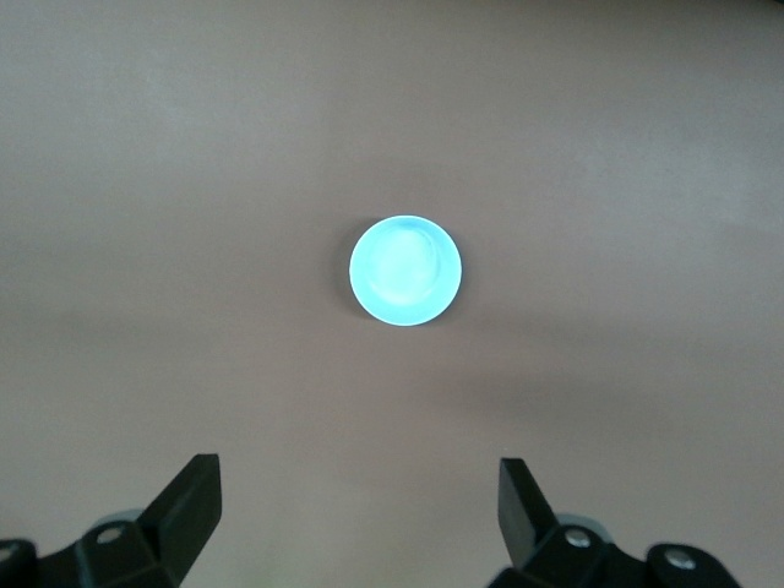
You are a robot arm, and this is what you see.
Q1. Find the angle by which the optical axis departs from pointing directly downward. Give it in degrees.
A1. 12

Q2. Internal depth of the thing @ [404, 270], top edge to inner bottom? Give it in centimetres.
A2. 3.5

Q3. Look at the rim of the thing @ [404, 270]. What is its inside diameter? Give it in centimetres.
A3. 10.9

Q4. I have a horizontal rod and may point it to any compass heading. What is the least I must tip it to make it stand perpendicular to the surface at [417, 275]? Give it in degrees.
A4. 88

